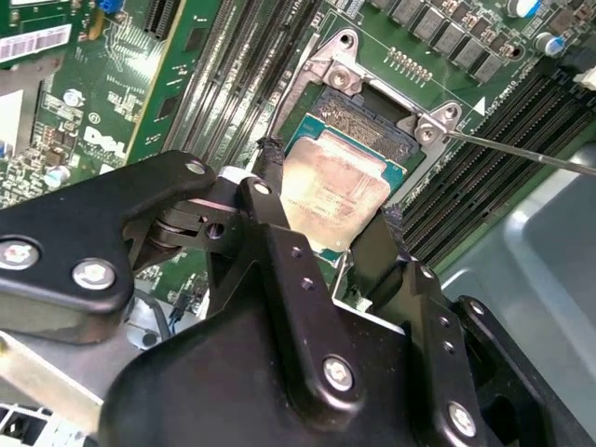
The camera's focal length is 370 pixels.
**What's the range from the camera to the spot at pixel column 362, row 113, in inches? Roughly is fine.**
6 inches

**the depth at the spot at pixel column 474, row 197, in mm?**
182 millimeters

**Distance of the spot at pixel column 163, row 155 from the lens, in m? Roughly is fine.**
0.10 meters

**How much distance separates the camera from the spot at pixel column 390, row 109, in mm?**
163 millimeters

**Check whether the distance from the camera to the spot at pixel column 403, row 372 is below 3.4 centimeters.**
no

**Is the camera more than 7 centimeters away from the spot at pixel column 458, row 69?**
yes

